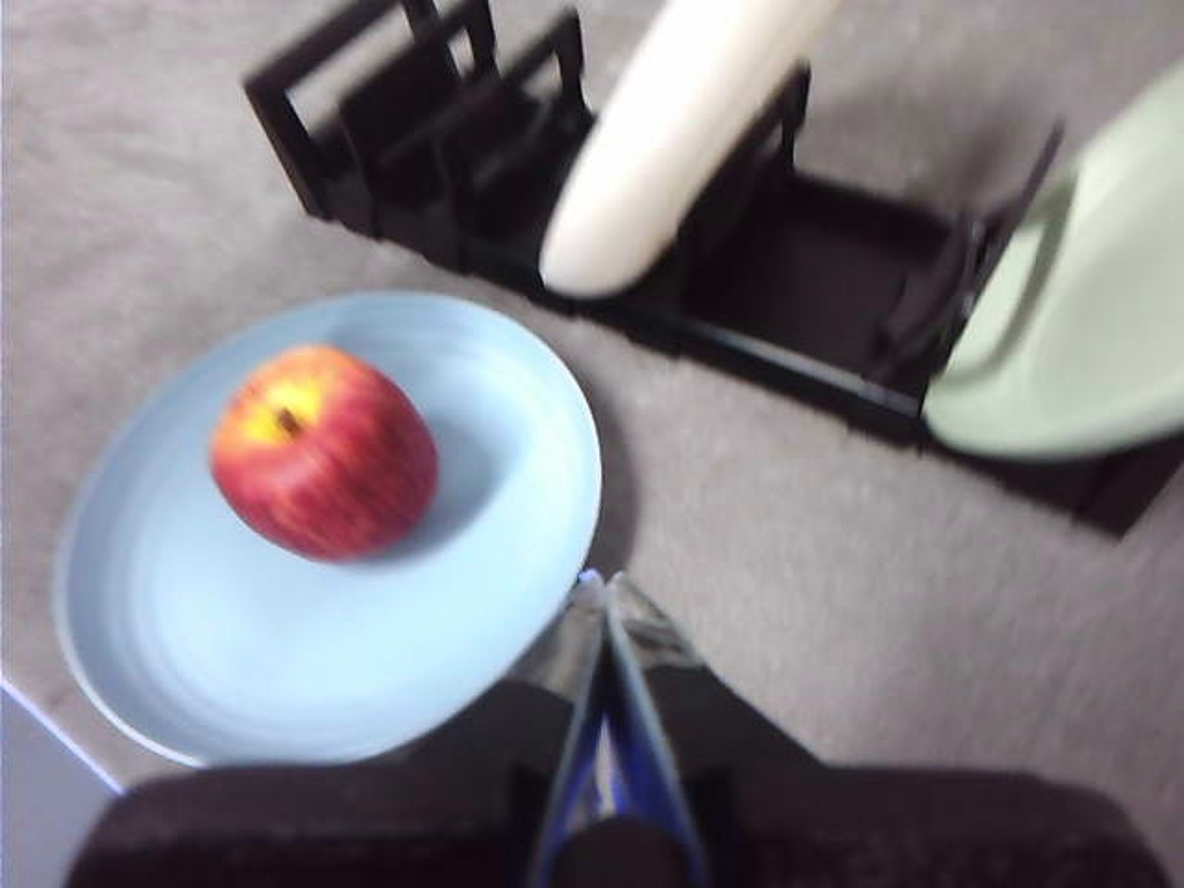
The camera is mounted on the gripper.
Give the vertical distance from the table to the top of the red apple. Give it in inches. 2.6
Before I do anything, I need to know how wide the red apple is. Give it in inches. 3.0
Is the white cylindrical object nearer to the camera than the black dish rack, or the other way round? white cylindrical object
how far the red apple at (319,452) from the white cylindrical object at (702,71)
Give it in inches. 6.3
